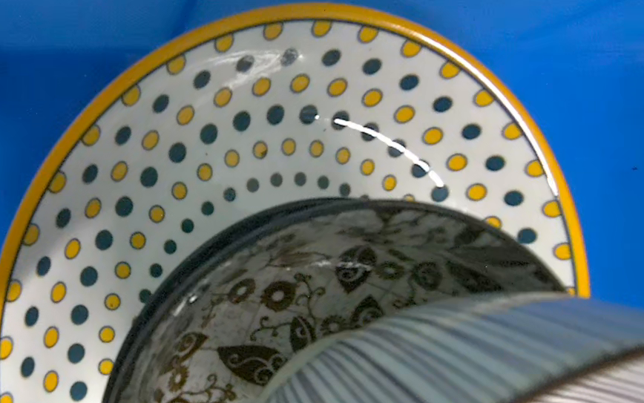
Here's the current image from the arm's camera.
distance from the point at column 16, row 353 to the point at column 362, row 148 (cm)?
about 13.0 cm
Let me check the distance from the point at column 228, row 148 to the point at column 255, row 177. Give it in cm.
about 1.3 cm
I want the one farther from the camera, the point at column 362, row 148 or the point at column 16, row 353.
the point at column 362, row 148
Along the viewing direction, how far away is the point at column 224, row 122 (cm)?
about 16.6 cm
Give me the range from the camera to the point at column 210, row 354. Give it in cm.
about 13.9 cm
